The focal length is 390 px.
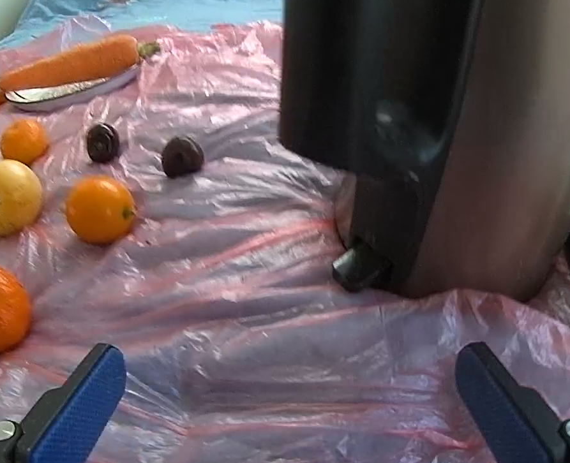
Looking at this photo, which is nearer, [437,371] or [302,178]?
[437,371]

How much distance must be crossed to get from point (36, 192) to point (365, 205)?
0.680 feet

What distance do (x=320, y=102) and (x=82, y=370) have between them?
0.09m

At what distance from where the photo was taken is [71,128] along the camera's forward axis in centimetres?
31.0

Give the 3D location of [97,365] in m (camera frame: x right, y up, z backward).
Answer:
(-0.049, -0.035, -0.089)

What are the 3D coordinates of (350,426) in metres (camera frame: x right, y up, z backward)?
(0.024, -0.071, -0.129)

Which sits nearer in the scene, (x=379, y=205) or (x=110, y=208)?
(x=379, y=205)

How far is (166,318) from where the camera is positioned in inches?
6.62

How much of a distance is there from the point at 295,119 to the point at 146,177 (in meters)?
0.18

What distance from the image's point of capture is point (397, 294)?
0.591 feet

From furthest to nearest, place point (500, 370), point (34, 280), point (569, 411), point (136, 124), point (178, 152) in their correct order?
point (136, 124) > point (178, 152) > point (34, 280) > point (569, 411) > point (500, 370)

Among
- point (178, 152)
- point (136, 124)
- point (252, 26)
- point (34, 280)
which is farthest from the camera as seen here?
point (252, 26)

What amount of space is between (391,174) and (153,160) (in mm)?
193

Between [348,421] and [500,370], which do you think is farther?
[348,421]

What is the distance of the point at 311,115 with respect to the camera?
0.322 feet

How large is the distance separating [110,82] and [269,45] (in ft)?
0.65

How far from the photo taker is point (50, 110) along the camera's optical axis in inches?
13.90

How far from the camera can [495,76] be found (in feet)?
0.37

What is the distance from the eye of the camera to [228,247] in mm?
204

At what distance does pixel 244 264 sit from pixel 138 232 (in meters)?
0.07

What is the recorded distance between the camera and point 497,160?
0.13m

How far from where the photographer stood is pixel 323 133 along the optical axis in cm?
10.0

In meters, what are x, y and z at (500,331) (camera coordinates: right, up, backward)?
(0.091, -0.042, -0.144)
